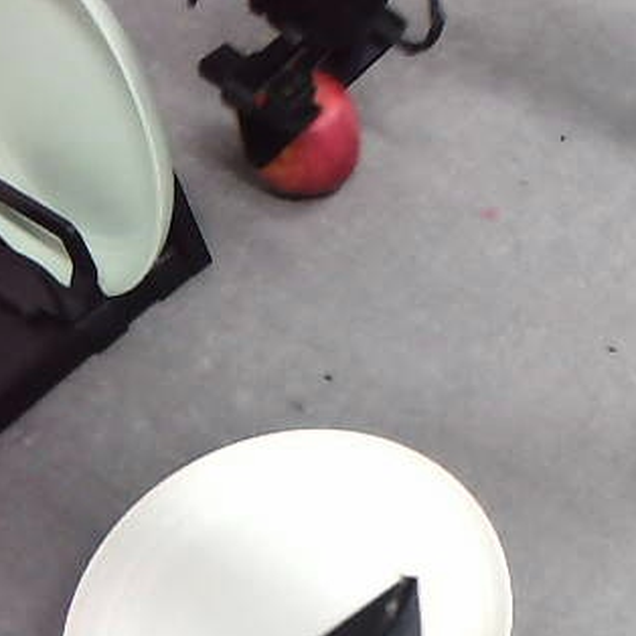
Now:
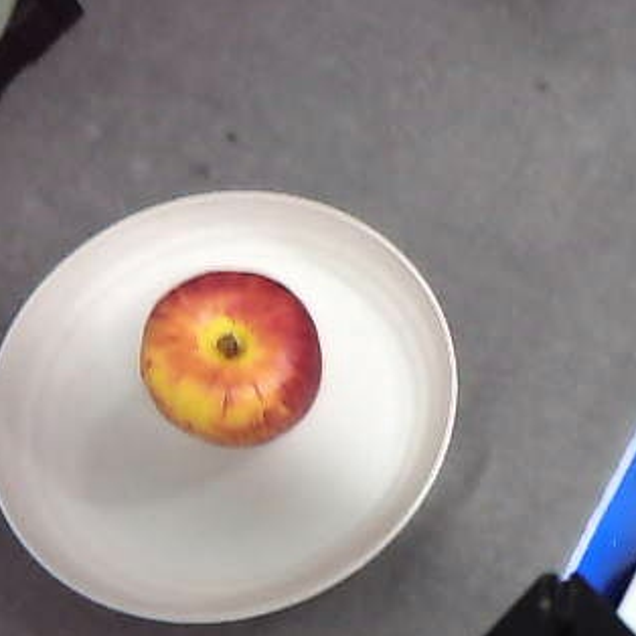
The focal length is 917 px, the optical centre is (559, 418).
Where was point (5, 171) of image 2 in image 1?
[123, 394]
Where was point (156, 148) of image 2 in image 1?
[260, 382]
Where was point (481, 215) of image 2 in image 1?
[546, 461]
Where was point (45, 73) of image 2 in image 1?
[172, 311]
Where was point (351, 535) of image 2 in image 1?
out of view
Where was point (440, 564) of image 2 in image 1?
out of view
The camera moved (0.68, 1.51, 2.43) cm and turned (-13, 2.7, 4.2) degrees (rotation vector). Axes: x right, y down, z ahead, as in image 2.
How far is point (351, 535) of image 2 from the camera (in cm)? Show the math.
In image 1: out of view, so can't triangulate
Estimated depth ≈ 40.2 cm
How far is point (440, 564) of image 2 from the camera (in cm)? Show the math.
In image 1: out of view, so can't triangulate
Estimated depth ≈ 40.6 cm
